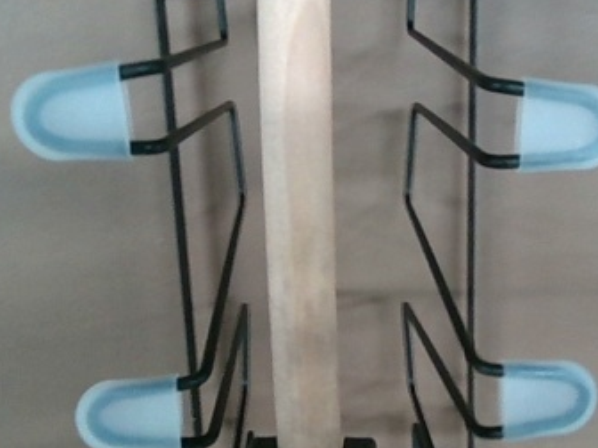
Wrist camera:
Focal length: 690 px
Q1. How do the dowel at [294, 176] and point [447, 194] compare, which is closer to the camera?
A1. dowel at [294, 176]

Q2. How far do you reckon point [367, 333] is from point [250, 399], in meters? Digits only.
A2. 0.066

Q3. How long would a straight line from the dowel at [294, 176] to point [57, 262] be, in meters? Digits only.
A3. 0.231

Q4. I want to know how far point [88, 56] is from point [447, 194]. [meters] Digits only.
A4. 0.170

